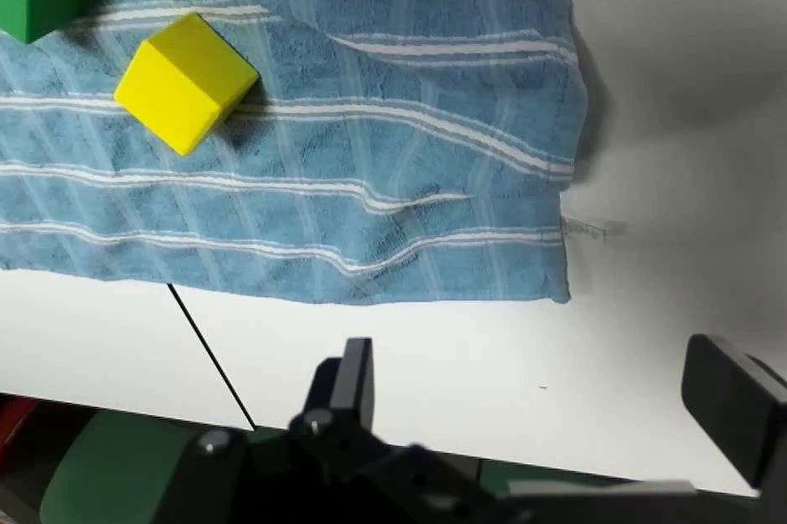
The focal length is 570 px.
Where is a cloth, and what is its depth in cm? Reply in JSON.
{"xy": [365, 193], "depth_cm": 37.1}
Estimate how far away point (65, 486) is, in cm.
101.1
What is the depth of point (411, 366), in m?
0.512
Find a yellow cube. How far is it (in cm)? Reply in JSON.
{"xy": [186, 83], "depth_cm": 30.5}
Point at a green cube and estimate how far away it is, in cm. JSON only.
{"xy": [31, 10], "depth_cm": 30.2}
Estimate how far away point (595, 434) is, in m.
0.518
